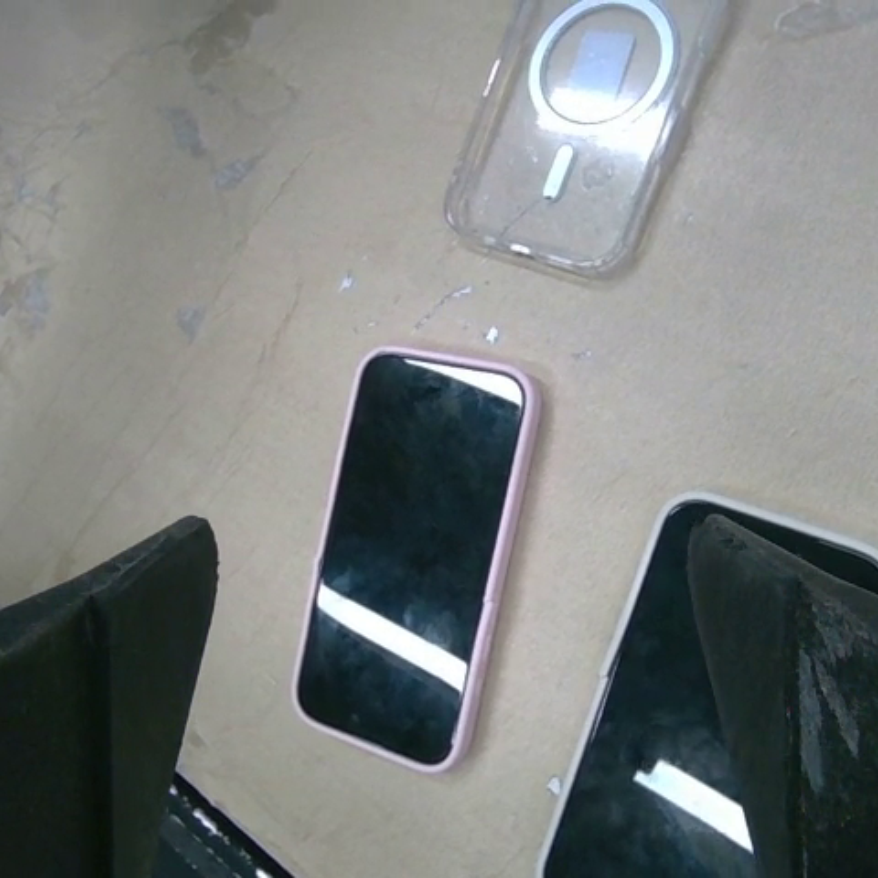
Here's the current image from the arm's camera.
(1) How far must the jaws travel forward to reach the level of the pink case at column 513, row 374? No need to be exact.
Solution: 12 cm
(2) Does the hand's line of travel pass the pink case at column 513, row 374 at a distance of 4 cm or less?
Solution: no
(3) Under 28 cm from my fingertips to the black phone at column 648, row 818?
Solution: yes
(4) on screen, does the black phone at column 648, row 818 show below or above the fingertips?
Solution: below
